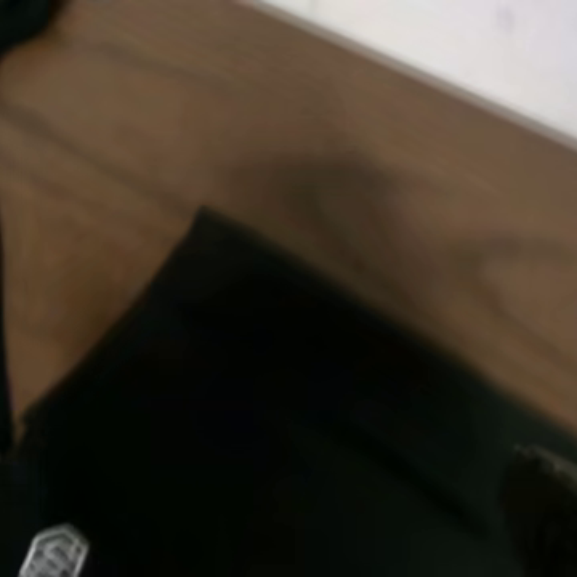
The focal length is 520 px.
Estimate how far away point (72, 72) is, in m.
0.237
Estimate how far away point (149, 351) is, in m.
0.197
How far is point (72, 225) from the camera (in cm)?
21.0
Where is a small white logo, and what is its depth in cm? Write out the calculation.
Position in the image: (58, 550)
Opposite edges: (29, 550), (87, 550)
Span in the image = 87 - 29 = 58 px
True span: about 1.7 cm
Distance = focal length * true span / span in the image = 520 * 1.7 / 58 = 15.2 cm
